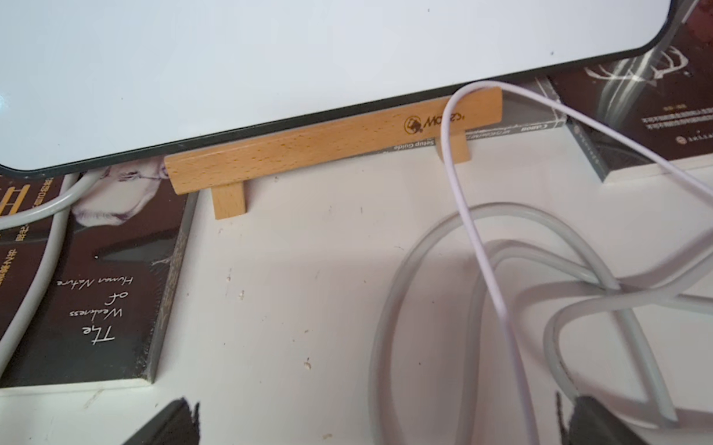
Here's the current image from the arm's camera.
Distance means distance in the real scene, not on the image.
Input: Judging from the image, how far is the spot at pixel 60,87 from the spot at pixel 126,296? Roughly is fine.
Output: around 103 mm
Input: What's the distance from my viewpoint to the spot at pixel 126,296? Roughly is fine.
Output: around 218 mm
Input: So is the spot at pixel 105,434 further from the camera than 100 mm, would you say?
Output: yes
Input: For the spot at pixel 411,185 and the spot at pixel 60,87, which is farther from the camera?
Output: the spot at pixel 411,185
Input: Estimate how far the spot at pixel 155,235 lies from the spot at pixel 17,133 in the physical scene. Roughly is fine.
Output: around 79 mm
